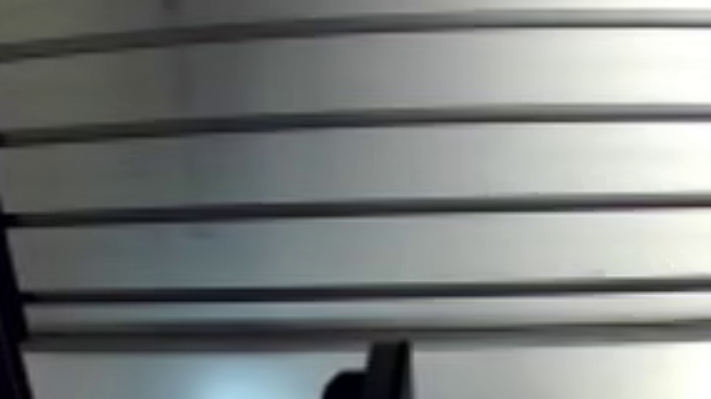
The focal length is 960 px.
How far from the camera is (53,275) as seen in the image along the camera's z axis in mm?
557

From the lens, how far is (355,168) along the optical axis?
1.688ft

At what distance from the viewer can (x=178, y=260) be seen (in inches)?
21.42

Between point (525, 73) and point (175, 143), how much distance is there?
0.19 m

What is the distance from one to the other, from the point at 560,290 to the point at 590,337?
0.105 feet

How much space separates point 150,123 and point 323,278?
0.425 ft

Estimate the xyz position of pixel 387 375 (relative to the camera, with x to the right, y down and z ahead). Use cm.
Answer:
(0.5, 2.8, 15.1)

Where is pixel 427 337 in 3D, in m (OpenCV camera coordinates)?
(0.041, 0.078, 0.539)

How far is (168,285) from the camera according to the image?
55.0cm

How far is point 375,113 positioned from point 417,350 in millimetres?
134

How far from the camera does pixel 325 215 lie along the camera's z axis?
0.53 meters

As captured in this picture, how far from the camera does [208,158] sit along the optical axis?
522mm

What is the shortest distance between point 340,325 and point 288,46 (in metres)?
0.16

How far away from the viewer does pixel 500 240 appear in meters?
0.52

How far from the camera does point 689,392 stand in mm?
524

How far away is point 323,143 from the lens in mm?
512

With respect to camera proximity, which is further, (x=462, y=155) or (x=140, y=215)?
(x=140, y=215)

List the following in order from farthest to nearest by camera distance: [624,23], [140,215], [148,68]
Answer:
[140,215] > [148,68] > [624,23]

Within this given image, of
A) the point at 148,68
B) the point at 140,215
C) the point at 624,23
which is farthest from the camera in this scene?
the point at 140,215

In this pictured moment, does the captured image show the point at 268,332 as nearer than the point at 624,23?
No

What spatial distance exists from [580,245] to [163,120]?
239mm

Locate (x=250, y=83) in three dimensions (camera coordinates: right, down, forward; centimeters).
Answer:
(-5.6, -6.1, 50.6)
